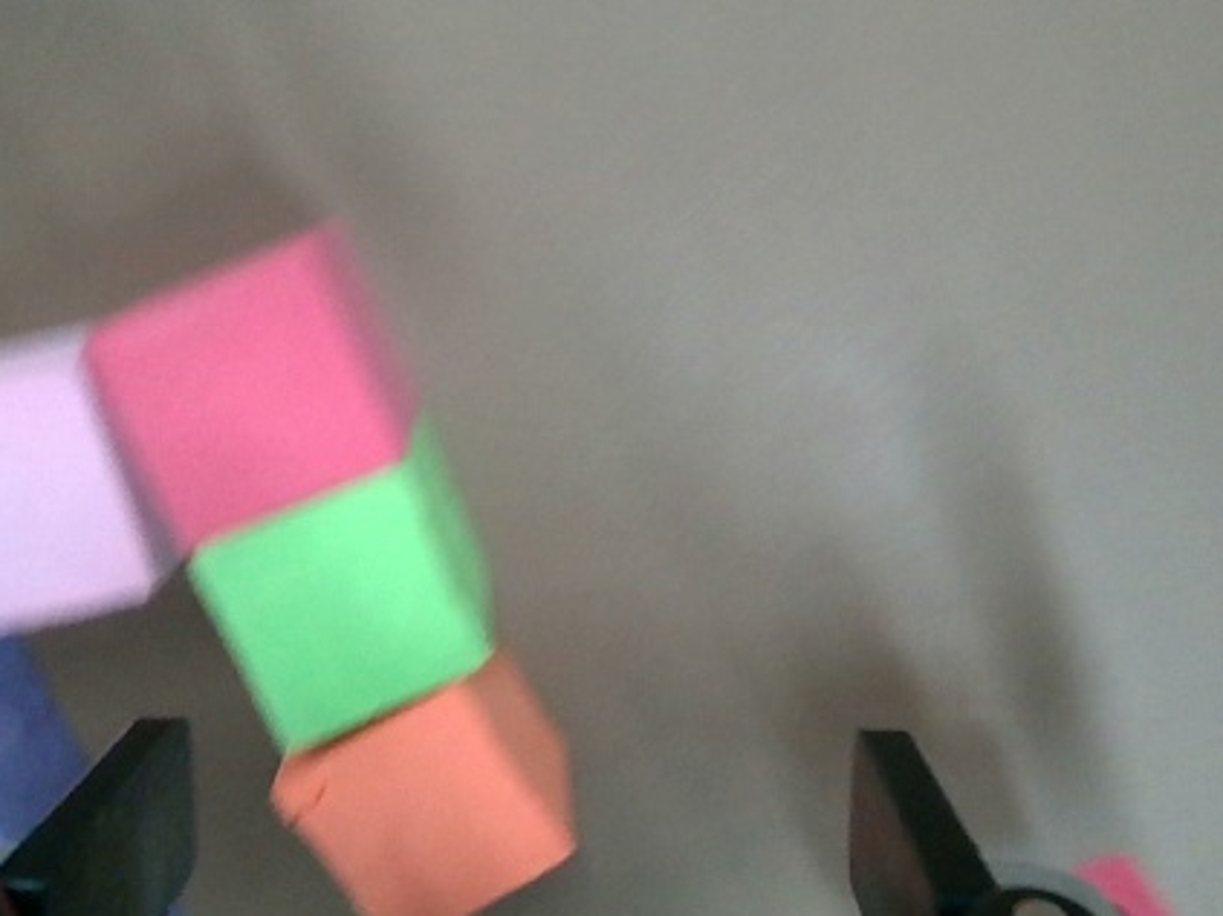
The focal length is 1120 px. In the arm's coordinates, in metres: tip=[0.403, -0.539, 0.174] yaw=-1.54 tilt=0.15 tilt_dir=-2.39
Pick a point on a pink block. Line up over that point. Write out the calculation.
Pink block: pixel (255, 391)
Spot straight below the gripper: (504, 449)
Gap right in the image ≈ -0.060 m
Gap up in the image ≈ 0.034 m
Image right, in the arm's axes = (cos(yaw), sin(yaw)) = (cos(-1.54), sin(-1.54)) = (0.031, -1.000)
Image up, in the arm's axes = (-sin(yaw), cos(yaw)) = (1.000, 0.031)
Move = gap right * image right + gap up * image up = -0.060 * (0.031, -1.000) + 0.034 * (1.000, 0.031) = (0.032, 0.061) m
Target = tip + move = (0.403, -0.539) + (0.032, 0.061) = (0.435, -0.478) m
Distance to move = sqrt(0.032^2 + 0.061^2) = 0.069 m
Lined up before moving (within 0.02 m)? 0.069 >= 0.02, so no
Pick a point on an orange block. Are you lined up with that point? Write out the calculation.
Orange block: pixel (435, 810)
Spot straight below the gripper: (504, 449)
Gap right in the image ≈ -0.023 m
Gap up in the image ≈ -0.083 m
Image right, in the arm's axes = (cos(yaw), sin(yaw)) = (cos(-1.54), sin(-1.54)) = (0.031, -1.000)
Image up, in the arm's axes = (-sin(yaw), cos(yaw)) = (1.000, 0.031)
Move = gap right * image right + gap up * image up = -0.023 * (0.031, -1.000) + (-0.083) * (1.000, 0.031) = (-0.084, 0.020) m
Target = tip + move = (0.403, -0.539) + (-0.084, 0.020) = (0.319, -0.519) m
Distance to move = sqrt((-0.084)^2 + 0.020^2) = 0.086 m
Lined up (within 0.02 m)? 0.086 >= 0.02, so no
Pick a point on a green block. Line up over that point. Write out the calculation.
Green block: pixel (345, 602)
Spot straight below the gripper: (504, 449)
Gap right in the image ≈ -0.043 m
Gap up in the image ≈ -0.023 m
Image right, in the arm's axes = (cos(yaw), sin(yaw)) = (cos(-1.54), sin(-1.54)) = (0.031, -1.000)
Image up, in the arm's axes = (-sin(yaw), cos(yaw)) = (1.000, 0.031)
Move = gap right * image right + gap up * image up = -0.043 * (0.031, -1.000) + (-0.023) * (1.000, 0.031) = (-0.024, 0.042) m
Target = tip + move = (0.403, -0.539) + (-0.024, 0.042) = (0.379, -0.497) m
Distance to move = sqrt((-0.024)^2 + 0.042^2) = 0.048 m
Lined up before moving (within 0.02 m)? 0.048 >= 0.02, so no
